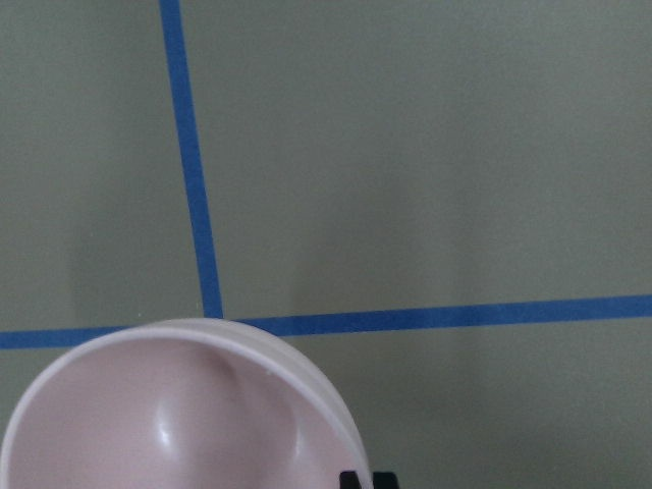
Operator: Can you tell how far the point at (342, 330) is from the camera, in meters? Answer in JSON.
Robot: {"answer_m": 0.226}
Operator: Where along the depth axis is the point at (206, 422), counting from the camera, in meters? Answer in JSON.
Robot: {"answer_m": 0.206}
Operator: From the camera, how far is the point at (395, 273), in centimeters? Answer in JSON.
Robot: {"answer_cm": 21.8}
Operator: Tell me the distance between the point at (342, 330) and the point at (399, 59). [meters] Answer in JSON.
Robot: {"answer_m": 0.127}
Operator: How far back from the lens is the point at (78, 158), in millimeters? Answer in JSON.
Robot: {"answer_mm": 232}
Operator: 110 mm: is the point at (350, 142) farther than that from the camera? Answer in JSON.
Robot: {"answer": true}
